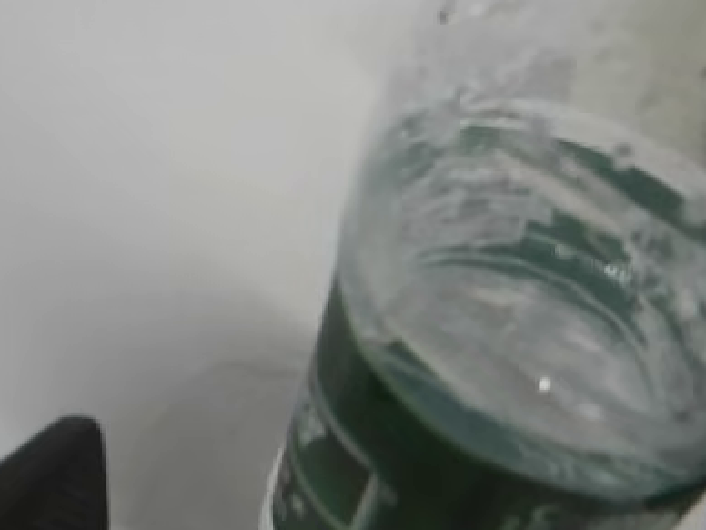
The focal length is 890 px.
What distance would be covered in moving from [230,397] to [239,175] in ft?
0.23

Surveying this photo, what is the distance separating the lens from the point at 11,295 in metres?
0.20

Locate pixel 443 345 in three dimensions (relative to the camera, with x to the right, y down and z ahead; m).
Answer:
(0.011, 0.010, 0.110)

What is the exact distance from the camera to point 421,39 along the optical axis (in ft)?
1.00

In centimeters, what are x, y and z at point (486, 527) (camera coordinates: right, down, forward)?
(1.6, 3.2, 10.9)

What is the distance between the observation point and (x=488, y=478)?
104 mm

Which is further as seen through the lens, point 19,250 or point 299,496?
point 19,250

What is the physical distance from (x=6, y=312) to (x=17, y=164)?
48mm

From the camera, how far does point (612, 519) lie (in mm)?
102

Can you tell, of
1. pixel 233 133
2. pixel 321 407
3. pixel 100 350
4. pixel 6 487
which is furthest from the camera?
pixel 233 133

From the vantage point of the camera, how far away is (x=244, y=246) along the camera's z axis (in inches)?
8.74

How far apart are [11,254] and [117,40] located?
9.2cm

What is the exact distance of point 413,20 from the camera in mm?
316

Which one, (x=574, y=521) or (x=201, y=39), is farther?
(x=201, y=39)

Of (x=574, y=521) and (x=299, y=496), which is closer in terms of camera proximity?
(x=574, y=521)

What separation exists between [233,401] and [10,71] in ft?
0.41

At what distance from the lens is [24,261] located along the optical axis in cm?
20.6

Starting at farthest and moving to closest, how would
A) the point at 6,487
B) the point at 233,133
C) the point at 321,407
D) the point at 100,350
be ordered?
the point at 233,133, the point at 100,350, the point at 321,407, the point at 6,487

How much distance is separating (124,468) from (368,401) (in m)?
0.08

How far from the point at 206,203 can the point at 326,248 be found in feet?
0.11

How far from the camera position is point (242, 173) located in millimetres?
241

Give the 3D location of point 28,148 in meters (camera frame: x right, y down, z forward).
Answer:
(-0.082, -0.030, 0.232)

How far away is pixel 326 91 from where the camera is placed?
275 millimetres
